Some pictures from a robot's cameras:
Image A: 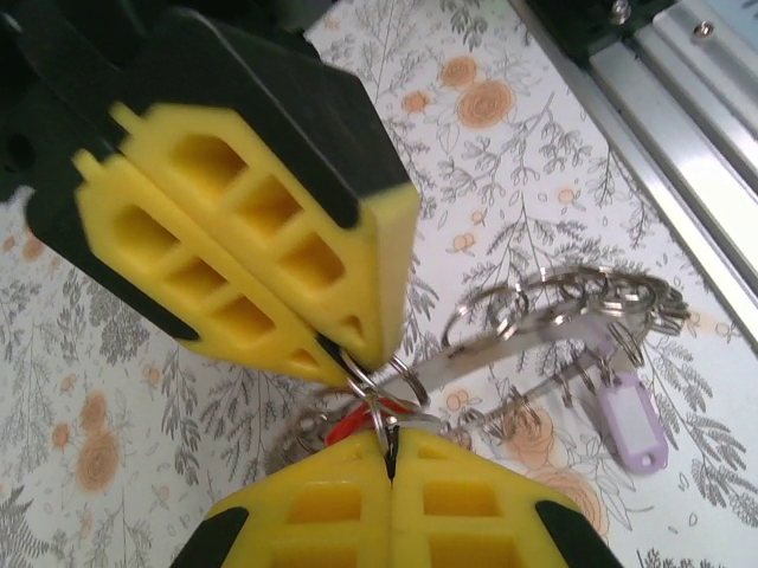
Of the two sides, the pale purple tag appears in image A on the right.
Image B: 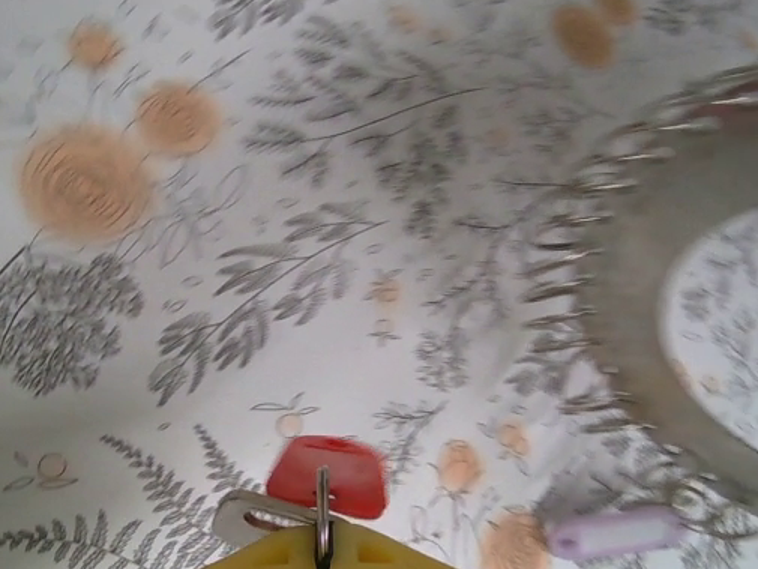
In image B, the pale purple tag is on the right.
